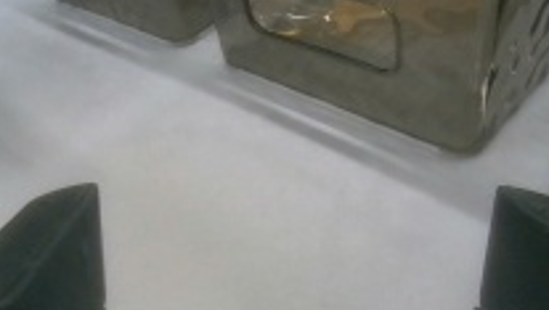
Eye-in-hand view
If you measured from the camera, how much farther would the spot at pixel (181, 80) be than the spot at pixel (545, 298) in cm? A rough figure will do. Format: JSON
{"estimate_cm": 24}
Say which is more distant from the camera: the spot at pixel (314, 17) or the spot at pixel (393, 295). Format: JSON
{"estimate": "spot at pixel (314, 17)"}
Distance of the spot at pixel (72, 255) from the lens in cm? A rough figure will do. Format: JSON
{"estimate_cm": 8}
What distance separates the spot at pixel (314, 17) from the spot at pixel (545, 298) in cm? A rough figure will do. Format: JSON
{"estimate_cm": 26}
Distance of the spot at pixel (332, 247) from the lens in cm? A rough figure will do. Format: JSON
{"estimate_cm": 22}
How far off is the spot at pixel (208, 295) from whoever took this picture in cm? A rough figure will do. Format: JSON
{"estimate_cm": 21}
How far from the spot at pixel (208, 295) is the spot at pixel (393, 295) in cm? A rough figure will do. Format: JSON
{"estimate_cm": 7}
